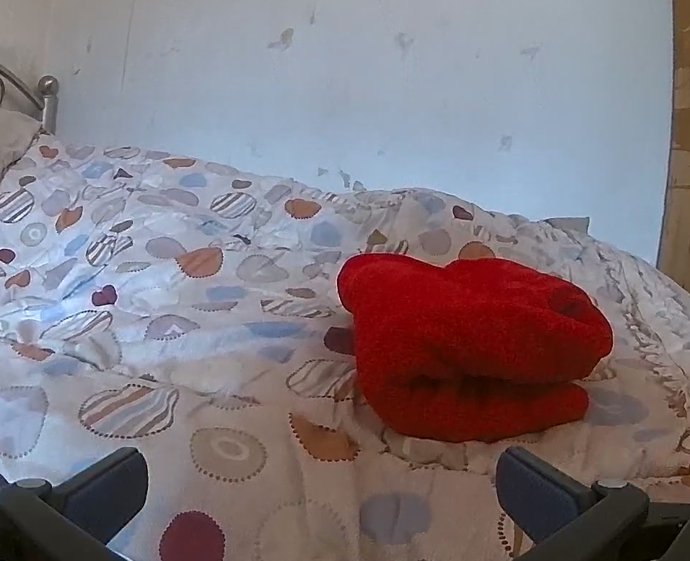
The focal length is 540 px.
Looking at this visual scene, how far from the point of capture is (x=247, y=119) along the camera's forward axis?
1.746m

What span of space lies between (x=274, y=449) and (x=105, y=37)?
1.944 m

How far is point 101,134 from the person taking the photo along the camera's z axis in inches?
71.20

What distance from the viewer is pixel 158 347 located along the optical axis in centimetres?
46.6

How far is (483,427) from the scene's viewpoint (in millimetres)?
355

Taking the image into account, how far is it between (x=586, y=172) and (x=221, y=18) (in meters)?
1.343

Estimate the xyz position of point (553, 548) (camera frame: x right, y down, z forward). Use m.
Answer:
(0.033, 0.041, 0.072)

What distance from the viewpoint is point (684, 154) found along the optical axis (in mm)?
1484

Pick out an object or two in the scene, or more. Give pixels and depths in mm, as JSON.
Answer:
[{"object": "patterned duvet", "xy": [143, 330], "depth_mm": 490}, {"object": "red fleecy garment", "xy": [468, 355], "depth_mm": 342}]

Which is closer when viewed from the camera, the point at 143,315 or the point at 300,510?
the point at 300,510

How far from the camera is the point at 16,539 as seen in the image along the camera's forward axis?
0.238 feet

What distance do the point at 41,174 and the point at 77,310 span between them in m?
0.457

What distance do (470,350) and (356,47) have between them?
1.559 metres

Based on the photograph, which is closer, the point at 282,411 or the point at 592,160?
the point at 282,411

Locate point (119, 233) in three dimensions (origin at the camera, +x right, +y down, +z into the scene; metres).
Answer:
(-0.317, -0.070, 0.715)

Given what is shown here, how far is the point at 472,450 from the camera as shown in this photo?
0.345 meters

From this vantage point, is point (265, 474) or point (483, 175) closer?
point (265, 474)

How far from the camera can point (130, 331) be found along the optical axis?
486 millimetres
